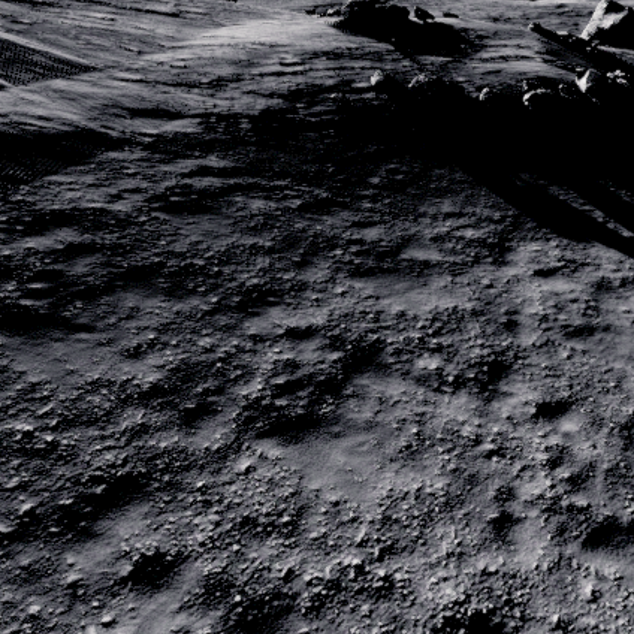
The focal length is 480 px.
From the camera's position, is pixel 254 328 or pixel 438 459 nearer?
pixel 438 459

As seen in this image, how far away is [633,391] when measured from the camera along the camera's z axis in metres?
7.62

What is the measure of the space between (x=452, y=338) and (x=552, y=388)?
69.6 inches

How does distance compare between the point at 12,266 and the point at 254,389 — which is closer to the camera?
the point at 254,389

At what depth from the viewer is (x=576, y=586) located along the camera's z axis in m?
5.13

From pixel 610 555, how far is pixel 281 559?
384 centimetres

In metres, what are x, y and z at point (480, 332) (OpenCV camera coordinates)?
(2.95, 0.29, 8.50)

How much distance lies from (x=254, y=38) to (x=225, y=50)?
2.29 meters

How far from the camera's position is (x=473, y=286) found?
962 centimetres

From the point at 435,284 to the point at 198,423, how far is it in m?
5.48

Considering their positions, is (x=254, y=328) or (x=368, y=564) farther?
(x=254, y=328)

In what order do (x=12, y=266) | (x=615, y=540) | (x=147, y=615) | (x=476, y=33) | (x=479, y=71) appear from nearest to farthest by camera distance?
(x=147, y=615), (x=615, y=540), (x=12, y=266), (x=479, y=71), (x=476, y=33)

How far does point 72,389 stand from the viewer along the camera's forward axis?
6.31 m

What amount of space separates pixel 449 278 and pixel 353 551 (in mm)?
6093

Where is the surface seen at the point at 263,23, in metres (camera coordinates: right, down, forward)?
(-2.43, -13.61, 22.76)

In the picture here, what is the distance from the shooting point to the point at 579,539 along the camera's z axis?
5.57 metres

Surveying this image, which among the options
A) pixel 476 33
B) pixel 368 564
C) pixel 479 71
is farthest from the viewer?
pixel 476 33

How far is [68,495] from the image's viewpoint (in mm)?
5258

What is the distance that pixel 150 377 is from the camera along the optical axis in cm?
671

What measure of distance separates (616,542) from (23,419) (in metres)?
7.31

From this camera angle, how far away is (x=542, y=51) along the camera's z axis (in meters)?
21.3

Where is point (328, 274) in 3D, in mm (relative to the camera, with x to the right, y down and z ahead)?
(232, -819, 9381)

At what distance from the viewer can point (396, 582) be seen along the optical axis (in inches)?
197
